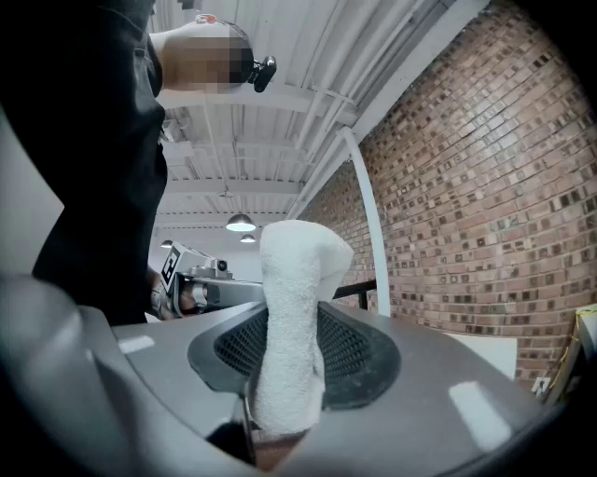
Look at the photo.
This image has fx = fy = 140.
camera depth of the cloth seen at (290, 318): 0.09 m.
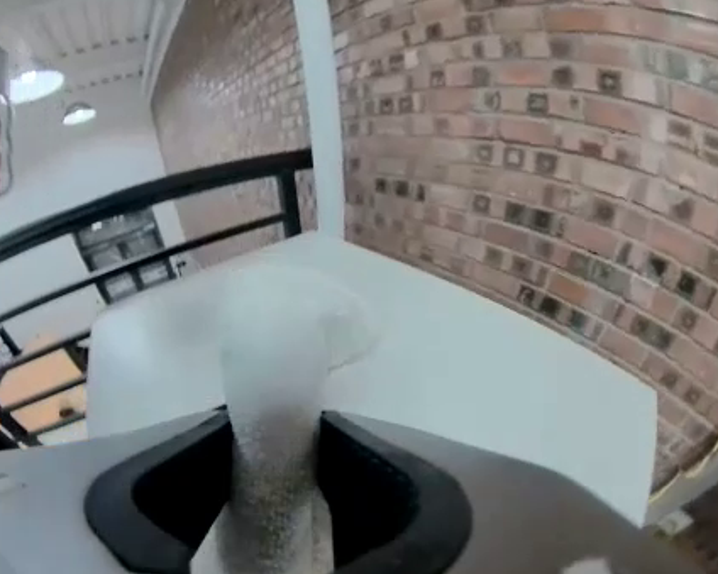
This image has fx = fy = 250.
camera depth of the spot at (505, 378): 0.29 m.
